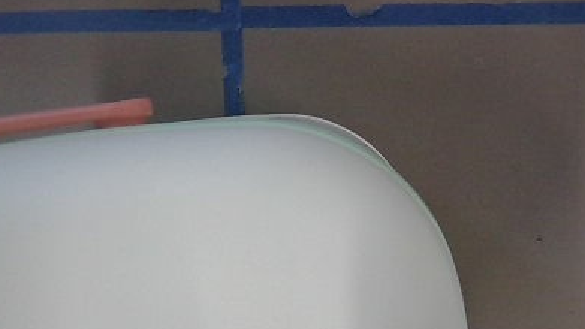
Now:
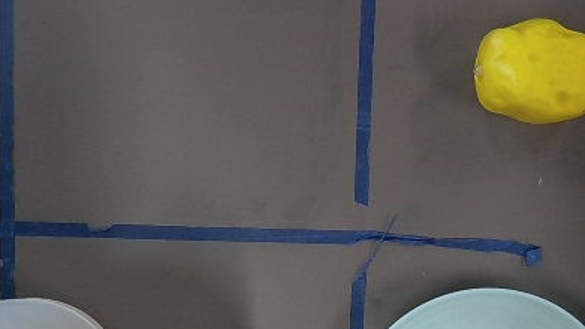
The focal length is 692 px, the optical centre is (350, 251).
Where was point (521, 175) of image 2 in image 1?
out of view
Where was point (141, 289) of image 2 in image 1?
[421, 102]
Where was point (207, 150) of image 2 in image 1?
out of view
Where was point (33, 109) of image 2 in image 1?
out of view
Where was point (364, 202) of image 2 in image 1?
out of view
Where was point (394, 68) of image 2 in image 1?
out of view
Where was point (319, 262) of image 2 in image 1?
out of view
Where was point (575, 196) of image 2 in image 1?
out of view
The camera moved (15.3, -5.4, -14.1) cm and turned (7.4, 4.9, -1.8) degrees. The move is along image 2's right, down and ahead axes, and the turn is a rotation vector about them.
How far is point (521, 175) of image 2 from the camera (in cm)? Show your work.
Match in image 1: out of view, so can't triangulate
Estimated depth ≈ 49.3 cm
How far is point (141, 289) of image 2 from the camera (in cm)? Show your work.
Match in image 1: (421, 102)
Lens distortion: small
Corrected for the turn = (421, 102) rotated by (-7.4, -4.9, 1.8) degrees = (364, 195)
Disparity in x = 364 - 141 = 223 px
Pixels from centre = 364 - 350 = 14 px
Depth = (focal length · move right - pixels from centre · move ahead) / disparity = (692 · 15.3 - 14 · (-14.1)) / 223 = (10587.6 - (-197.4)) / 223 = 10785 / 223 = 48.4 cm
